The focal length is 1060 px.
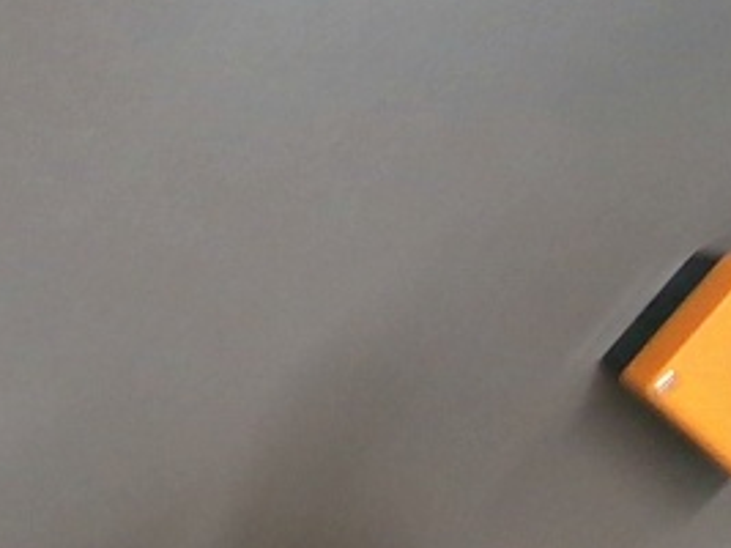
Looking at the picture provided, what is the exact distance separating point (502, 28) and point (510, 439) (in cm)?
19.0

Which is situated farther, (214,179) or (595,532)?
(595,532)

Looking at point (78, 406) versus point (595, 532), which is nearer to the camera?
point (78, 406)

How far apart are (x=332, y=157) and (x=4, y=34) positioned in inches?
6.07

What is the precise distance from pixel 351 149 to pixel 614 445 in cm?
19.0

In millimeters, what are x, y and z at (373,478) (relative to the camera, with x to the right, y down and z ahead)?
(3, 98, 503)

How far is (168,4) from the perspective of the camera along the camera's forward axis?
0.47 meters

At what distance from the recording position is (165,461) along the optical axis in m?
0.49

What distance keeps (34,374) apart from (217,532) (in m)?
0.11

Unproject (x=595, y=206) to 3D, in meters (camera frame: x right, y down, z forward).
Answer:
(0.106, -0.030, 0.503)

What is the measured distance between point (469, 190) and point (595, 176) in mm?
59

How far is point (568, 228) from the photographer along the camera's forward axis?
0.50 metres

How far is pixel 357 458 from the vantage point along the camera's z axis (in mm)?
501

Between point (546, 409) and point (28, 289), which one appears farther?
point (546, 409)

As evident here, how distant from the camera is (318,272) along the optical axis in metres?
0.49

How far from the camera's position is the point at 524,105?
0.49 metres

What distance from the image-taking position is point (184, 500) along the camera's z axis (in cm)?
49.4

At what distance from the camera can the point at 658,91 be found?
0.50 m

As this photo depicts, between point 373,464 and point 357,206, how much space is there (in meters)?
0.12

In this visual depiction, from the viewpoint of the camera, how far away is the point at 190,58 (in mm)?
476

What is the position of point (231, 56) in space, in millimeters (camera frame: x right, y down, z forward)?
(-60, -96, 478)
